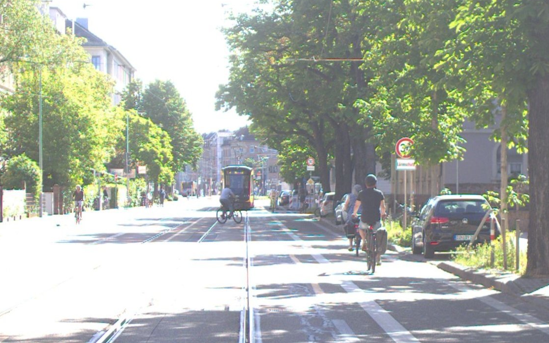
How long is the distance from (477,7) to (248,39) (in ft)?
128

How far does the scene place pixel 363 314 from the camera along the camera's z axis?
2009 centimetres

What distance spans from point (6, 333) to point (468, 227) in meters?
22.4

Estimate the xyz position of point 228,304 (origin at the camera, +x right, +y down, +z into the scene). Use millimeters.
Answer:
(-587, 1689, 21416)

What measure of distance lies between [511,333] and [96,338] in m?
4.50

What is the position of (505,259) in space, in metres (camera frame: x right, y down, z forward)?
(4.35, 1.65, 31.70)

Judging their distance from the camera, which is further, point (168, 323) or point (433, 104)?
point (433, 104)

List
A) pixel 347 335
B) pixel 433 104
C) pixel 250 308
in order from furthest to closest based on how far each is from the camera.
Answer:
pixel 433 104 → pixel 250 308 → pixel 347 335

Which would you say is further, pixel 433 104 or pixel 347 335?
pixel 433 104

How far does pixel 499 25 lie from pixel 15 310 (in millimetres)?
10028

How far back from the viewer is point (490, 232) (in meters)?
38.0

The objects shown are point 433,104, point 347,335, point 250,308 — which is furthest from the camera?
point 433,104

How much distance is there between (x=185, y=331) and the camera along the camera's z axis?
56.7ft

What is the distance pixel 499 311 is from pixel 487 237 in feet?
56.6

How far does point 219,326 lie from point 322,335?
1452 millimetres

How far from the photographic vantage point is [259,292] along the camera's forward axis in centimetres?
2445

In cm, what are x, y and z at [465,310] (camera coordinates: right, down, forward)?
(239, 173, 2106)

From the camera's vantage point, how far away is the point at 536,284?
25195 millimetres

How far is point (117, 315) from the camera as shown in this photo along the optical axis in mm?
19508

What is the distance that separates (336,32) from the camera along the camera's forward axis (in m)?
65.2

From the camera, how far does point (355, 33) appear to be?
64.7 m

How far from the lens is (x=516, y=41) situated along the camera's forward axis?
2647 cm

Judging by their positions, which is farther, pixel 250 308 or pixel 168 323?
pixel 250 308
